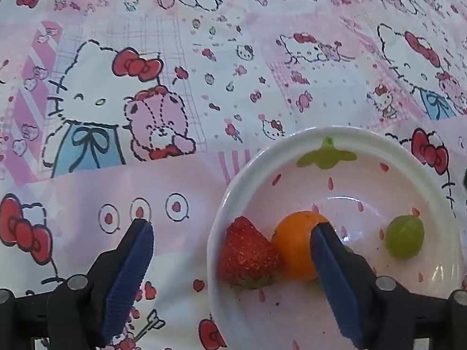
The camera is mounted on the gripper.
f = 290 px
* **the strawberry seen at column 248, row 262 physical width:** 3.3 centimetres
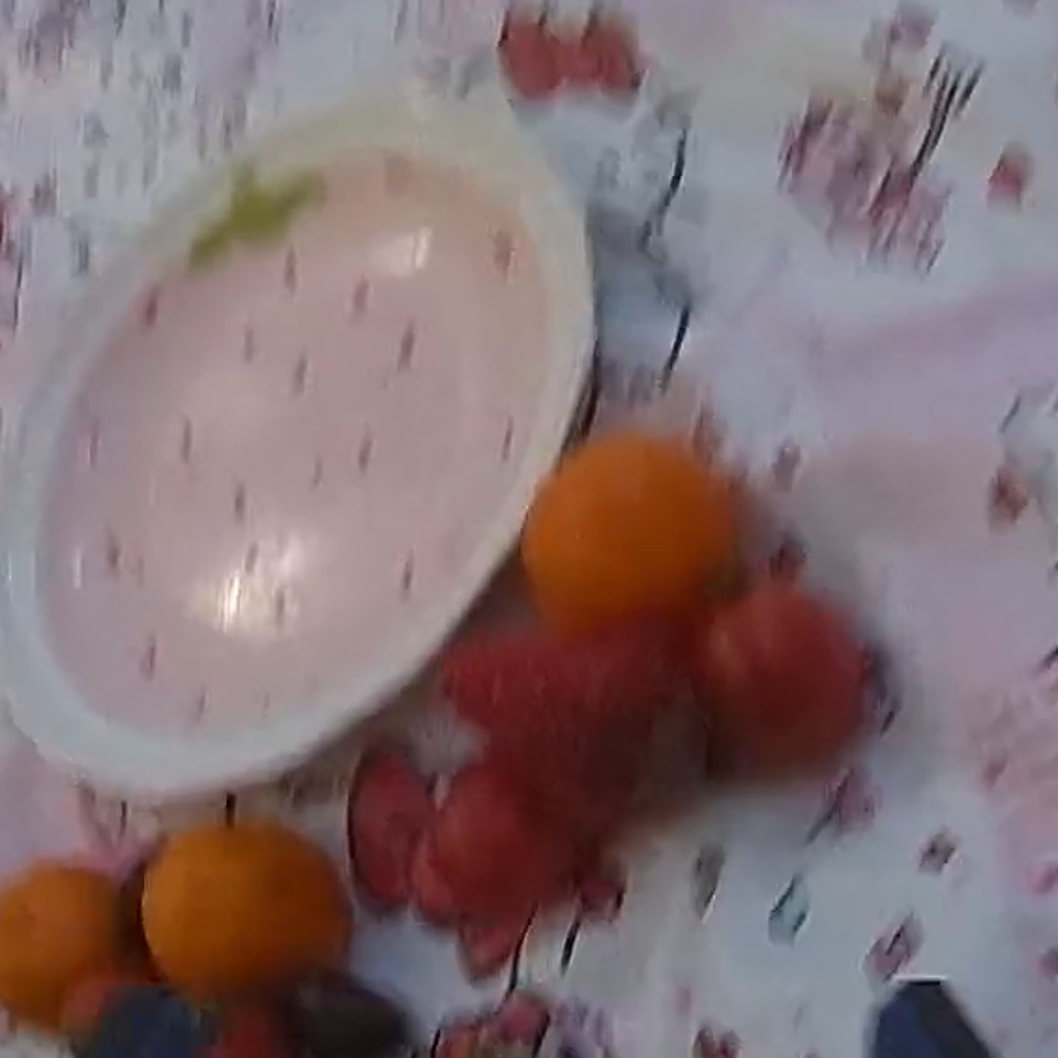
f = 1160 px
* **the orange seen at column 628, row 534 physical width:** 4.0 centimetres
